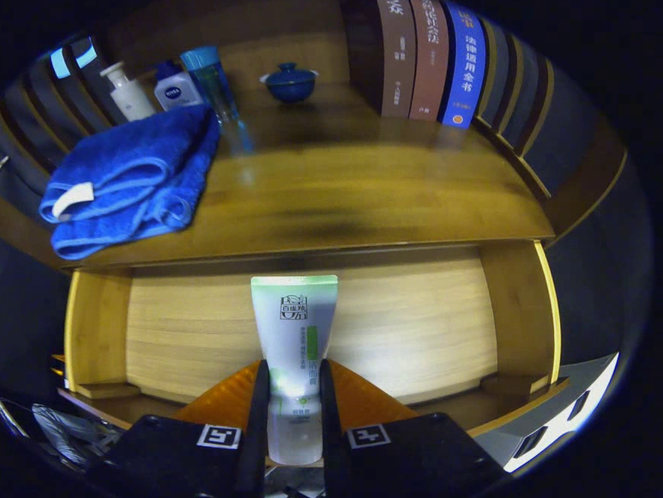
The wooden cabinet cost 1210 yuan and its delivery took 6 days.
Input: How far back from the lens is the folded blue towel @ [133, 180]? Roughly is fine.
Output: 148 mm
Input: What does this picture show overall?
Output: A gripper holds a pale green and white tube over an open, empty wooden drawer, with a blue towel, toiletry bottles, a small blue lidded pot and some books on the surface above.
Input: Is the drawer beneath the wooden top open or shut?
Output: The drawer is open.
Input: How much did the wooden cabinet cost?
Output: The wooden cabinet cost 1210 yuan.
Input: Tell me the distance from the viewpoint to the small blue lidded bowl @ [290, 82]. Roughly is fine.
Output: 231 mm
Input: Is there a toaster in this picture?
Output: No, there is no toaster in the picture.
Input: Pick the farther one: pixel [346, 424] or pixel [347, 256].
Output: Pixel [347, 256]
